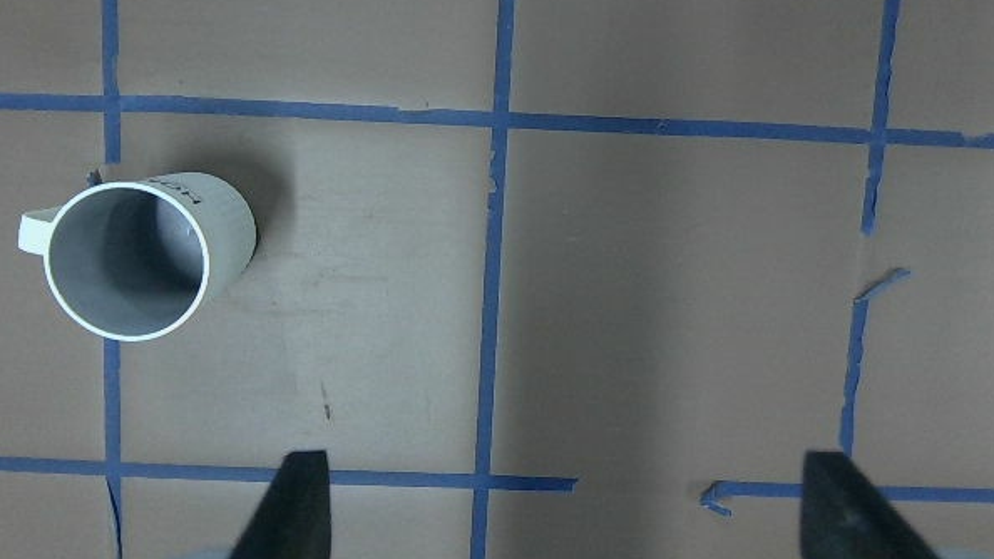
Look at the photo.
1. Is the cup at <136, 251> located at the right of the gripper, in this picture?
no
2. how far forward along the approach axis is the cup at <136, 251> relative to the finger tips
32 centimeters
